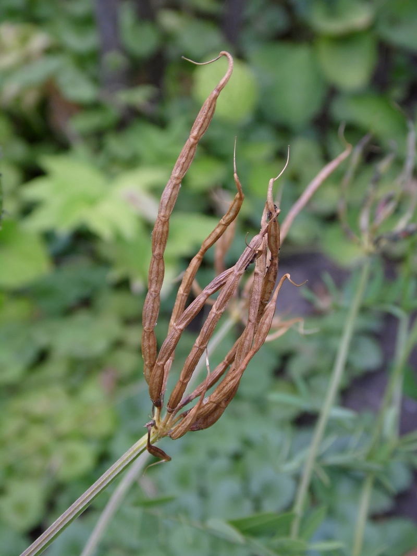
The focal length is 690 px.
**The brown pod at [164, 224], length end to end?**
roughly 4.5 centimetres

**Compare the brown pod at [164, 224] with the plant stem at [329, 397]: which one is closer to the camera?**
the brown pod

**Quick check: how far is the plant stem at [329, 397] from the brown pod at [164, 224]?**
roughly 7.0 centimetres

